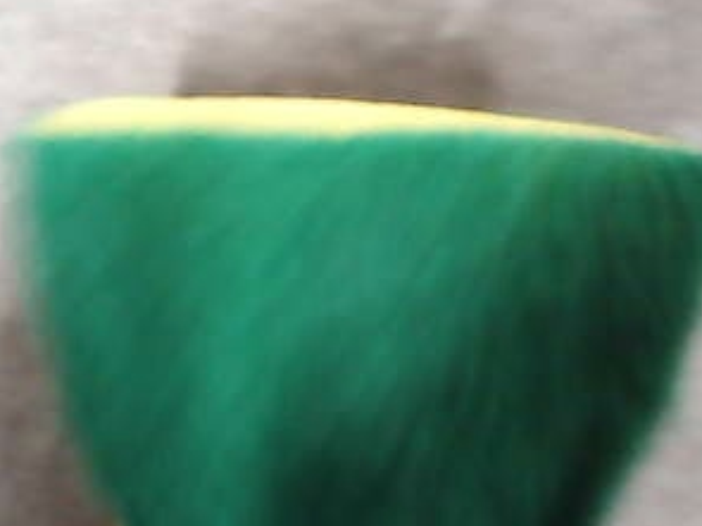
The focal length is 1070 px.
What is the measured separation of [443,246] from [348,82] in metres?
0.042

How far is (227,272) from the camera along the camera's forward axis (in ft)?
0.329

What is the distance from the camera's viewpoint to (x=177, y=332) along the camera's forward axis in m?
0.100

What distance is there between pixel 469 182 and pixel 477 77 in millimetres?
39

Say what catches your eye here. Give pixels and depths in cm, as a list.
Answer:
- cloth (365, 481): 10.0 cm

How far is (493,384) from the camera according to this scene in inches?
4.02

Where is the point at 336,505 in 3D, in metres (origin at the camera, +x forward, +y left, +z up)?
(0.100, 0.001, -0.023)

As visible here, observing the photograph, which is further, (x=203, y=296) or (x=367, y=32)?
(x=367, y=32)

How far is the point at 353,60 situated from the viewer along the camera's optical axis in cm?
13.6

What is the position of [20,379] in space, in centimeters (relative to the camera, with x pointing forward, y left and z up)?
(13.2, 4.2, -1.5)

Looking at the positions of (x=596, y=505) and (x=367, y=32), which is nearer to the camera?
(x=596, y=505)

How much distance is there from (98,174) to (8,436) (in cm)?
4.6

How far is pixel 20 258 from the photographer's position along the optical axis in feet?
0.436

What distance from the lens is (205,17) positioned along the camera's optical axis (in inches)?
5.33

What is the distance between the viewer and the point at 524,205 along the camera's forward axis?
0.102 metres

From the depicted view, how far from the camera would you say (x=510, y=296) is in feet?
0.335
